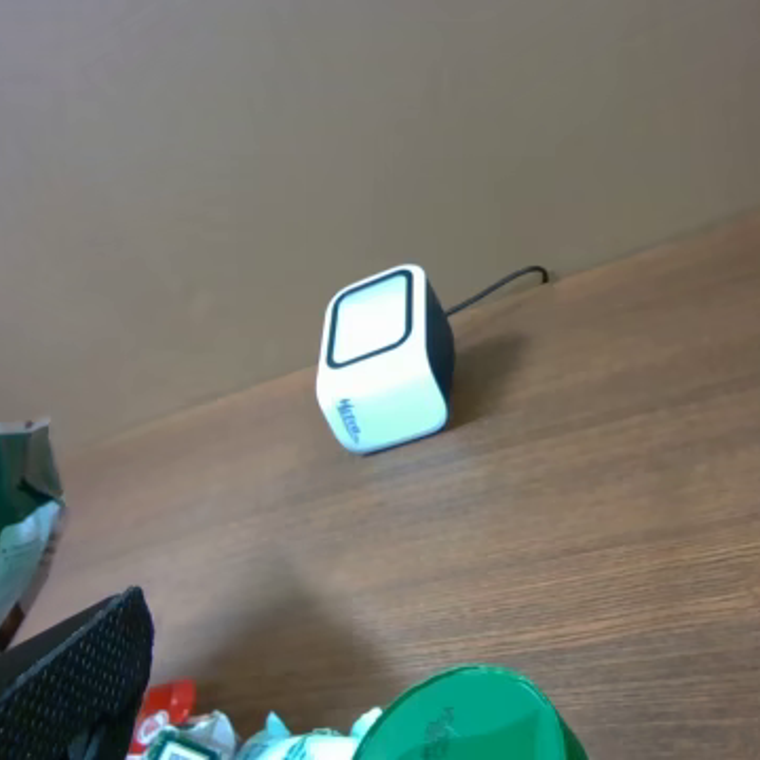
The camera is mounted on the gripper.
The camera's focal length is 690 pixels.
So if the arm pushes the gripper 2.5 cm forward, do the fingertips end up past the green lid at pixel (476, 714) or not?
No
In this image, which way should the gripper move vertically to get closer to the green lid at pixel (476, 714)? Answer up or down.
Down
